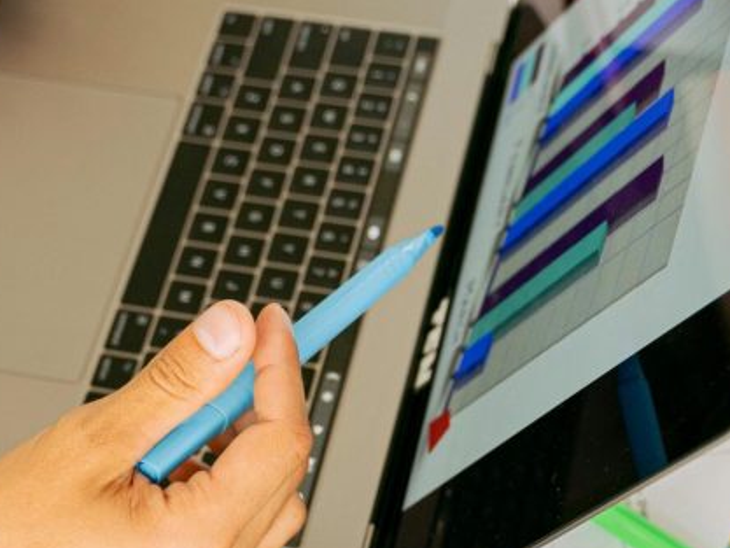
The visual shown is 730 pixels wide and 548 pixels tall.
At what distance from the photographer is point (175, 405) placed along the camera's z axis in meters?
0.54

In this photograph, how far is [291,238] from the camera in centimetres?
82

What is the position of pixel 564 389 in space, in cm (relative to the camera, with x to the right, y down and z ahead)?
(9, 5, 60)

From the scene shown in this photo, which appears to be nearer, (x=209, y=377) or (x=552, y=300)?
(x=209, y=377)

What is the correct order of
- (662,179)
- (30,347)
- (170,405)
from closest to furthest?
(170,405) → (662,179) → (30,347)

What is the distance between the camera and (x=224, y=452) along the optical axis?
0.57 m

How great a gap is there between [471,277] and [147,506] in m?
0.27

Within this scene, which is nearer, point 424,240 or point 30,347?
point 424,240

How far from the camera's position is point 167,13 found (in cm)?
93

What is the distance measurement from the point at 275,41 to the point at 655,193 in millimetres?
357

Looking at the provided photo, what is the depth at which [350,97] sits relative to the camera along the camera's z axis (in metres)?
0.88

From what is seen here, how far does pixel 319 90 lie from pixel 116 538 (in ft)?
1.35

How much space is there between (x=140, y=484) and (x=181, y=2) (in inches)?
18.1

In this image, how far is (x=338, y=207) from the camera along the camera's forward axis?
0.83 meters

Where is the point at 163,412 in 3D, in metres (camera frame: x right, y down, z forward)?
(-0.08, 0.05, 0.54)

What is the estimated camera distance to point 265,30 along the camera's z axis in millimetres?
915

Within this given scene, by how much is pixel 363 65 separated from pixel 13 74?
9.2 inches

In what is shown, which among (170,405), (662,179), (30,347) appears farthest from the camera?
(30,347)

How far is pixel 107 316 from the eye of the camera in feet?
2.60

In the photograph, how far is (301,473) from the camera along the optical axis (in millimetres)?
595

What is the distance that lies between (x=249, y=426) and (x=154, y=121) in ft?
1.10

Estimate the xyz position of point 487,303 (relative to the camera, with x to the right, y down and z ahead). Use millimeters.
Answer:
(64, 16, 727)
